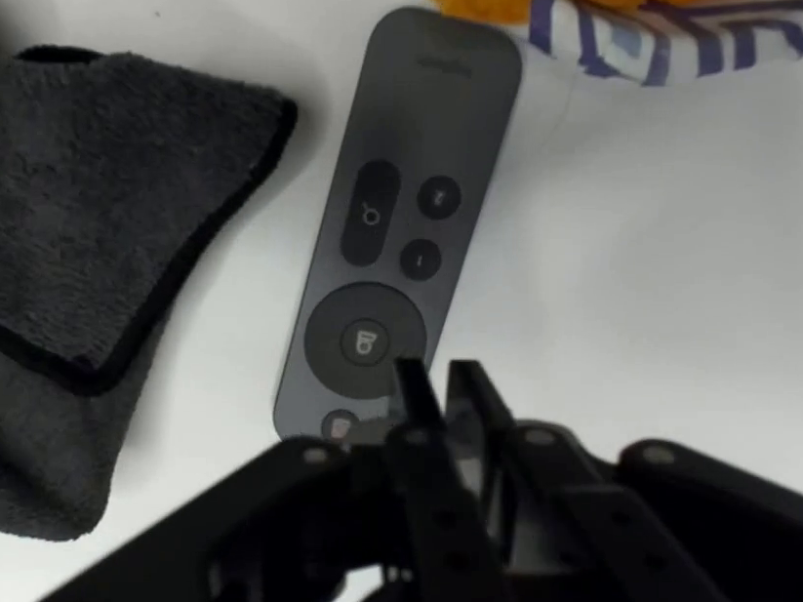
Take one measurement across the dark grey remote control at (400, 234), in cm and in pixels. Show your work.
True span ~ 4.7 cm
Edges: (323, 214), (467, 252)
Span in pixels = sqrt((467 - 323)**2 + (252 - 214)**2) = 149 px
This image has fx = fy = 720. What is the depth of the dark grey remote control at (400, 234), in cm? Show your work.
Distance = focal length * true span / span in pixels = 720 * 4.7 / 149 = 22.7 cm
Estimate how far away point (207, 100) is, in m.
0.180
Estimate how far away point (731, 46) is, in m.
0.179
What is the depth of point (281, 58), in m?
0.212
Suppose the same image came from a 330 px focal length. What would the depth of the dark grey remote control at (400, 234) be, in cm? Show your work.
Distance = focal length * true span / span in pixels = 330 * 4.7 / 149 = 10.4 cm
